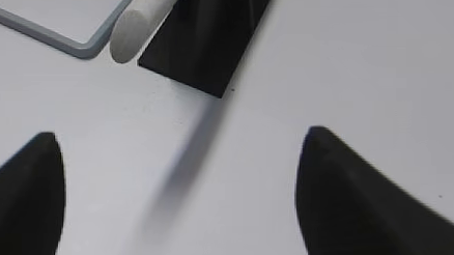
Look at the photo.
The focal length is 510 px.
Ignoring left-right and up-down, how far ahead of the fingers along the gripper's pointing direction is the handle at (153,1)?
Answer:
16.7 centimetres along the approach axis.
Give the horizontal offset in the image from the fingertips to the handle at (153,1).
Answer:
About 1.4 centimetres to the left.
